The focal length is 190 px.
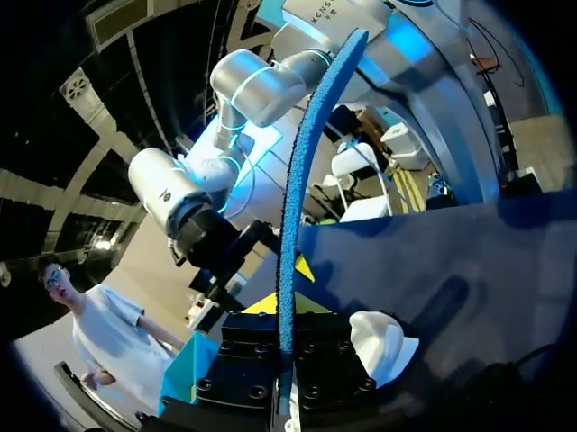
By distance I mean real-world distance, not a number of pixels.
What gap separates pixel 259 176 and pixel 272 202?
1.125ft

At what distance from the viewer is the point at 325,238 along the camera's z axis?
668 millimetres

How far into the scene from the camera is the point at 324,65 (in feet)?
1.223

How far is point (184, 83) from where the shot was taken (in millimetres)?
2777

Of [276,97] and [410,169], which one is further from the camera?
[410,169]

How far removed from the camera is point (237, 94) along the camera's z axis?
30.6cm

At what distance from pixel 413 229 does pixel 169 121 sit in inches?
193.29

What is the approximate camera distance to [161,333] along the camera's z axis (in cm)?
67.5

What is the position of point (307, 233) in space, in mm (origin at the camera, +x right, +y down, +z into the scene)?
(91, 57, 825)

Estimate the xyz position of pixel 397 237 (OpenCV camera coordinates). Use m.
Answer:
(0.259, 0.039, 0.395)

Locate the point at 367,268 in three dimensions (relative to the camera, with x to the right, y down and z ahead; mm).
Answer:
(188, 113, 409)

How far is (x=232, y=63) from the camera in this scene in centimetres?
27.2

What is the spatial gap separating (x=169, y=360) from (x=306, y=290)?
2.613ft

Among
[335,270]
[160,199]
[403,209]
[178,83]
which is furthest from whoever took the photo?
[178,83]

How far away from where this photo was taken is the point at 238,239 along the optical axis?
0.807 ft

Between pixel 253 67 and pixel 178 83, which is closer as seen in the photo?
pixel 253 67

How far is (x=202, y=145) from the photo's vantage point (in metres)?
1.669

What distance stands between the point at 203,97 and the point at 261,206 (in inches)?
141.38

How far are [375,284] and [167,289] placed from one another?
262.7 cm

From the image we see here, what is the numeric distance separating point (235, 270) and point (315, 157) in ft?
8.114

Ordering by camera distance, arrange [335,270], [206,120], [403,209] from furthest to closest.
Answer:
1. [206,120]
2. [403,209]
3. [335,270]

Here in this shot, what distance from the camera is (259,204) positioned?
2.236 meters

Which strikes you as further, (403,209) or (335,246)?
(403,209)
